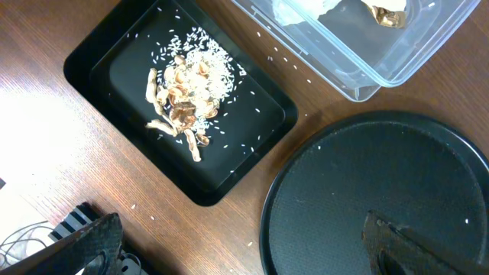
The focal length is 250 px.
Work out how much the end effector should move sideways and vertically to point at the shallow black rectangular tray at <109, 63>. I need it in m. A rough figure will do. left 0.20, up 0.01
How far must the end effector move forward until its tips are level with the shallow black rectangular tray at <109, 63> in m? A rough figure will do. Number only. 0.29
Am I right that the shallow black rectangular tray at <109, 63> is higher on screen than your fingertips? yes
